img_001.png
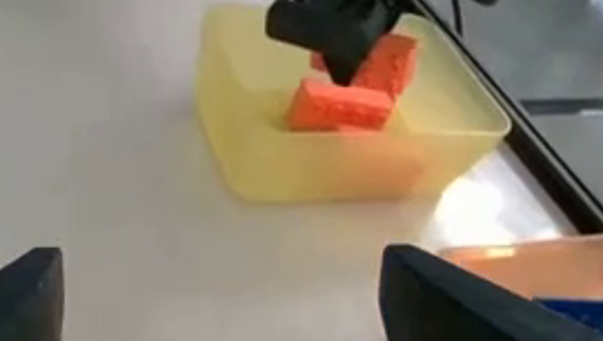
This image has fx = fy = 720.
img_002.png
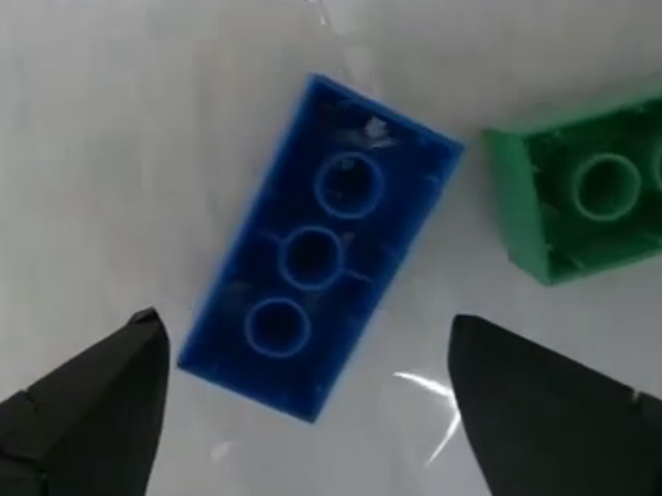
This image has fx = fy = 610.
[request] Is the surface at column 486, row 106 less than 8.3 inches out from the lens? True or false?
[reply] true
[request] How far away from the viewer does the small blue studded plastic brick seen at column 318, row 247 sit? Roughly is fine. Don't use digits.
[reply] five inches
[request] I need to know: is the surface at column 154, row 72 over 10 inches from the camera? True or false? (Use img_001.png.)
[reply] true
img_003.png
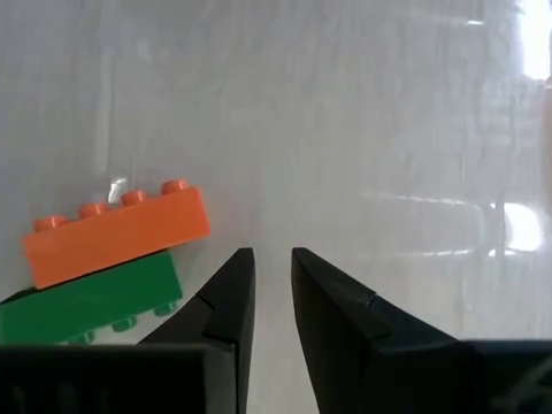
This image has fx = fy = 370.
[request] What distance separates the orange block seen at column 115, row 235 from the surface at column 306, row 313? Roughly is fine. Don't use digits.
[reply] three inches
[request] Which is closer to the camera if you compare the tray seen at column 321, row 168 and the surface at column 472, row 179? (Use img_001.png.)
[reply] the tray seen at column 321, row 168
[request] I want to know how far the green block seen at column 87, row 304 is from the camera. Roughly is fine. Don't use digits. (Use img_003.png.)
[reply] five inches
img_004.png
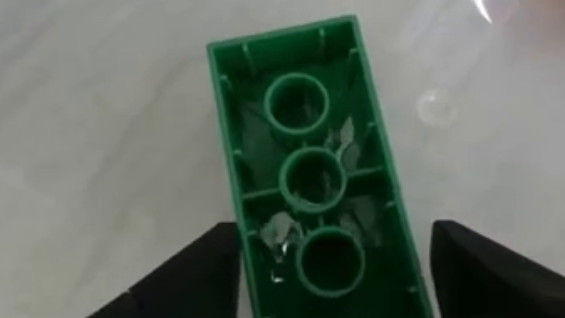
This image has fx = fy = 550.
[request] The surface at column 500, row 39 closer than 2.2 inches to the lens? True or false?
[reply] false
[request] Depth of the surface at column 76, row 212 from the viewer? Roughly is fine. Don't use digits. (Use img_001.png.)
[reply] sixteen inches
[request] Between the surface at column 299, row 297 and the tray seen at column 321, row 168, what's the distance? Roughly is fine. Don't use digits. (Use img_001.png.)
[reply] three inches
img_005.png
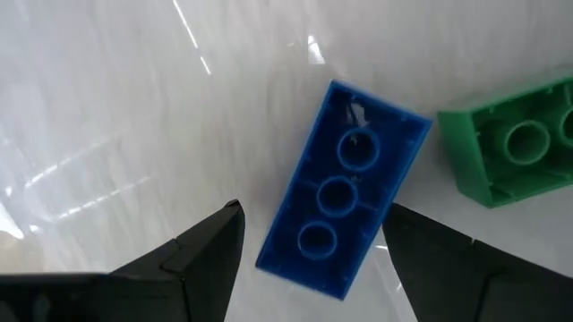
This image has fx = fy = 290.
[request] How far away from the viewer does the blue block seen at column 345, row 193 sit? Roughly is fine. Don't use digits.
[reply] four inches
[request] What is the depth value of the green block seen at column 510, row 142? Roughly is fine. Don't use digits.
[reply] three inches
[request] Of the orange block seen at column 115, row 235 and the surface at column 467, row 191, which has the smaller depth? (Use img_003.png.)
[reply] the orange block seen at column 115, row 235
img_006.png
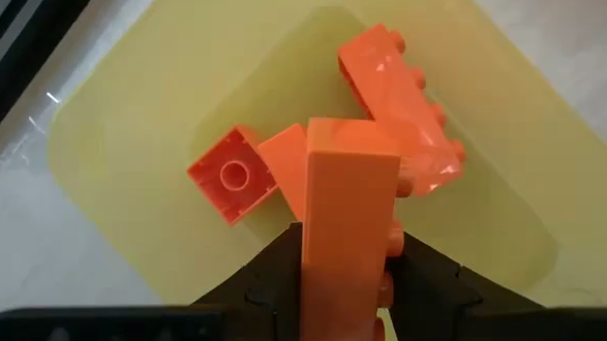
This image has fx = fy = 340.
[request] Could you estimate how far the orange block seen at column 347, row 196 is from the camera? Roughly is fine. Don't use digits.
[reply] three inches
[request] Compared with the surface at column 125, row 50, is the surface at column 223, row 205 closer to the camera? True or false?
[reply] true
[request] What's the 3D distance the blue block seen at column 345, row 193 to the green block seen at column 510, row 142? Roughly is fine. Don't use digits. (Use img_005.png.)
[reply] two inches
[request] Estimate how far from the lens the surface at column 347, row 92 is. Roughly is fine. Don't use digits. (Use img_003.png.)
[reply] eight inches
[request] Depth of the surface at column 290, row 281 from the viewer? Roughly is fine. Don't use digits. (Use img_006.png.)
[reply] three inches
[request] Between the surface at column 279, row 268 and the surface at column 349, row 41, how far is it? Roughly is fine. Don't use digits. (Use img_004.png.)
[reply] two inches
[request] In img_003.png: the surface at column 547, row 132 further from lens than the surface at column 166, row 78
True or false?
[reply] true
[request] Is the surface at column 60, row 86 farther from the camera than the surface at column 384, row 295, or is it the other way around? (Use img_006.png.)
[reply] the surface at column 60, row 86
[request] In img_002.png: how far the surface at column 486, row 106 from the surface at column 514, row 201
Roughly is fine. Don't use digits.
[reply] one inch
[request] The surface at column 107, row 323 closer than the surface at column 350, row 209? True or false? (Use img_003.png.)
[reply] true
